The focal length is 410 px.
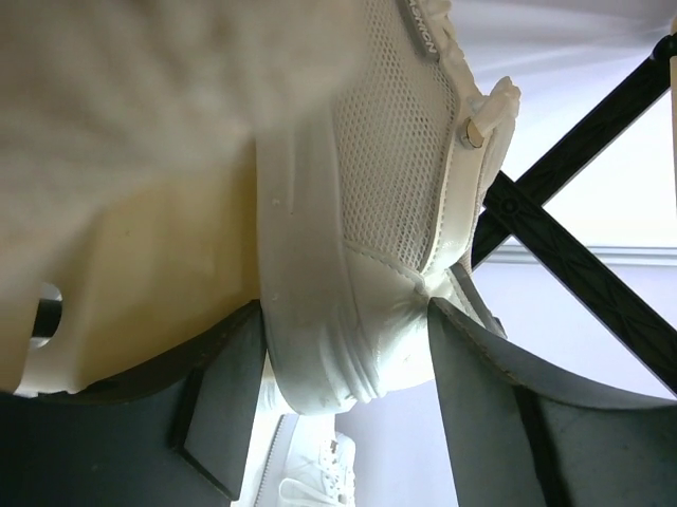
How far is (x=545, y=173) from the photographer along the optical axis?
0.296 meters

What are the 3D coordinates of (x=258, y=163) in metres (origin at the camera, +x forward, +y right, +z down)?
(0.117, -0.024, -0.026)

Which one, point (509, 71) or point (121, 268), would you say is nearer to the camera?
point (121, 268)

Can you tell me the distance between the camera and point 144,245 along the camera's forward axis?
10.5 cm

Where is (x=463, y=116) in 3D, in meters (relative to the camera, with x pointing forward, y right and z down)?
(0.125, 0.036, -0.042)

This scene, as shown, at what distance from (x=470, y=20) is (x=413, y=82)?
22.5 cm

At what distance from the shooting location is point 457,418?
0.107 m

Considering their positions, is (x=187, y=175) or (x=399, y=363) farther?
(x=399, y=363)

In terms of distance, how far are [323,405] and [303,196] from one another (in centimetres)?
7.0

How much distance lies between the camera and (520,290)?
811 mm

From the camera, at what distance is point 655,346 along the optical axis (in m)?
0.242

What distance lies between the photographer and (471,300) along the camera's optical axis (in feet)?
0.469

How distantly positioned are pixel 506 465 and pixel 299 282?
0.072 m

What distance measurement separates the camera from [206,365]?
8.7 cm

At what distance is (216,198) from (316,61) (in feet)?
0.156

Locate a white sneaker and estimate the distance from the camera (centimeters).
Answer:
[360,211], 12.1 centimeters

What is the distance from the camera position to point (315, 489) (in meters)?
0.564

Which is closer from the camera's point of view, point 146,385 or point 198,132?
point 146,385
